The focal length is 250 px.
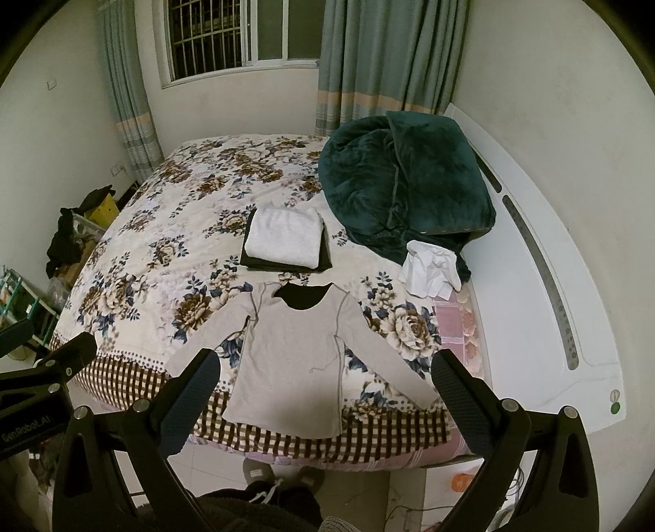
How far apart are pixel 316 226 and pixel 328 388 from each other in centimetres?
50.4

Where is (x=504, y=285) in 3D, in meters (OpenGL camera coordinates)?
(0.631, -0.035, -0.736)

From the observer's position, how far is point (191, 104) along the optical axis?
4.611 ft

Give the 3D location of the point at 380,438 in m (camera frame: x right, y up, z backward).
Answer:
(0.122, -0.367, -0.477)

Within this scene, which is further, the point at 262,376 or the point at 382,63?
the point at 382,63

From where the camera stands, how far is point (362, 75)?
1.209 metres

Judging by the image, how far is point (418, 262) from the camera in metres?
0.678

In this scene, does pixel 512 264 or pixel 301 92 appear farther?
pixel 301 92

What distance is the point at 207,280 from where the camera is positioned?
2.284ft

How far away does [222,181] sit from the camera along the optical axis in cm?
99.4

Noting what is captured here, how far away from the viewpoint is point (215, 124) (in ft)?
5.124

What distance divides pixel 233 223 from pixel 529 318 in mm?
1096

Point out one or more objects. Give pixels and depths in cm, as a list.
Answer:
- white headboard [544,286]: 60.8 cm

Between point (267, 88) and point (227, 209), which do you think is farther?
point (267, 88)

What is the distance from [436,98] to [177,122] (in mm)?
1943

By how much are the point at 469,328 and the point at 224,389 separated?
681mm

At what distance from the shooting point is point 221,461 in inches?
36.39

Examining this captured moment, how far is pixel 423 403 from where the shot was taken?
20.57 inches
